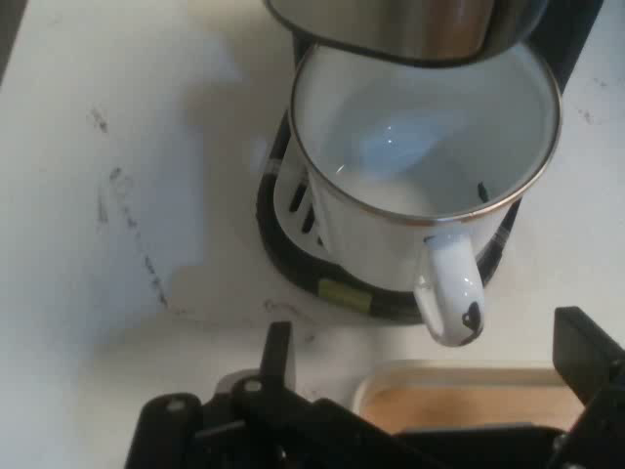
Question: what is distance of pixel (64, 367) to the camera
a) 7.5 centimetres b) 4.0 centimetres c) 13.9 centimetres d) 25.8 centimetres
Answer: d

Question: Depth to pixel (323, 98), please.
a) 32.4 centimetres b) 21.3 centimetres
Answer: b

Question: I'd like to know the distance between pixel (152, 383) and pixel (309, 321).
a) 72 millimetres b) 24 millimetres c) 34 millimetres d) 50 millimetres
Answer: a

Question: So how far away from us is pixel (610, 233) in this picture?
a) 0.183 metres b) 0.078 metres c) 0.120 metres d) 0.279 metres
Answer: d

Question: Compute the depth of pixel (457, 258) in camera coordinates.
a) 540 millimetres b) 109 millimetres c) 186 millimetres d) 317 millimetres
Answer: c

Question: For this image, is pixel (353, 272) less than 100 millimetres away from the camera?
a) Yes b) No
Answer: b

